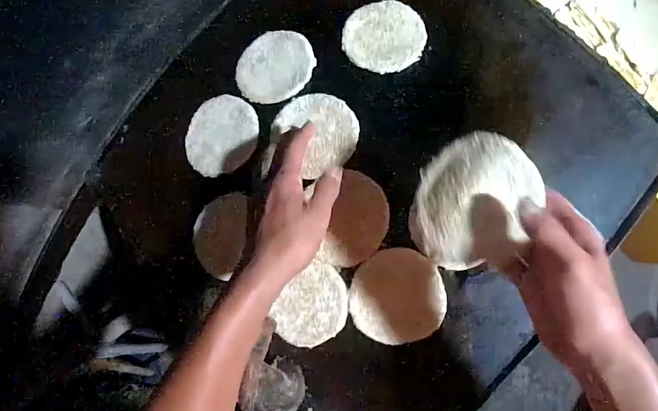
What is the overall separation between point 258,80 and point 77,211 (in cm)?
36.4

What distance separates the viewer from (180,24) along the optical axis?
592 millimetres

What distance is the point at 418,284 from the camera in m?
0.47

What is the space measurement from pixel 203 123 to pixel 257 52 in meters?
0.11

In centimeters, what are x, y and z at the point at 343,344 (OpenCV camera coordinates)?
(1.3, 15.6, 47.8)

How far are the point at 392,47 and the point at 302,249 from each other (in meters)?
0.28

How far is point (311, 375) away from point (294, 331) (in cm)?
5.6

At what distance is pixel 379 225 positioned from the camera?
0.48 m

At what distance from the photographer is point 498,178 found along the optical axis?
0.32m

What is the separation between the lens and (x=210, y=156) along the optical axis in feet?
1.76

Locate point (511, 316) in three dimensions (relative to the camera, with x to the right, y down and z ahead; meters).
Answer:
(0.199, 0.123, 0.439)

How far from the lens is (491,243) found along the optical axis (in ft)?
1.51

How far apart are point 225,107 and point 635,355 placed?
511mm

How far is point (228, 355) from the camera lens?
1.123ft

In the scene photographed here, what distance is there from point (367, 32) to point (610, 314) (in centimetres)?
42.0

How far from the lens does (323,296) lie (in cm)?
48.5

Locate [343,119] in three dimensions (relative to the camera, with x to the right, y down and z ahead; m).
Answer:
(0.015, -0.099, 0.498)

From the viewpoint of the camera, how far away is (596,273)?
0.25m
